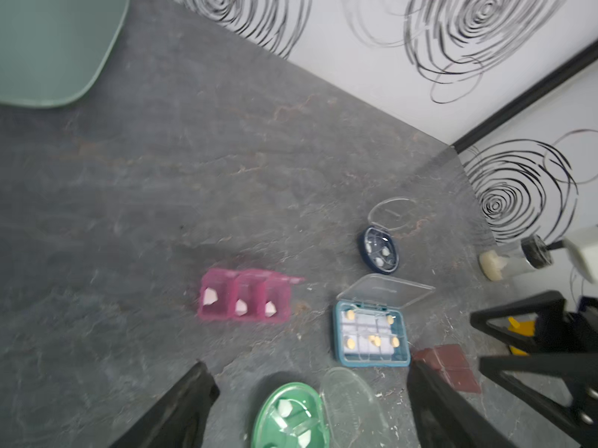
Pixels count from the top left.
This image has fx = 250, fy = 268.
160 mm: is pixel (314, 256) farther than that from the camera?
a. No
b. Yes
b. Yes
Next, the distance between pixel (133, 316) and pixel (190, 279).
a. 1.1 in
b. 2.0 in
b. 2.0 in
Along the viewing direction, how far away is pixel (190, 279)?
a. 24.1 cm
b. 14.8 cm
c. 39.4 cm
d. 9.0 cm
a. 24.1 cm
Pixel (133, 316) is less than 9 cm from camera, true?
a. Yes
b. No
b. No
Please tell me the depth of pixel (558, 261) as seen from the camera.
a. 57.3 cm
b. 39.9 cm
a. 57.3 cm
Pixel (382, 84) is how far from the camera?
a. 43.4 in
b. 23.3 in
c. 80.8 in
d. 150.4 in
b. 23.3 in
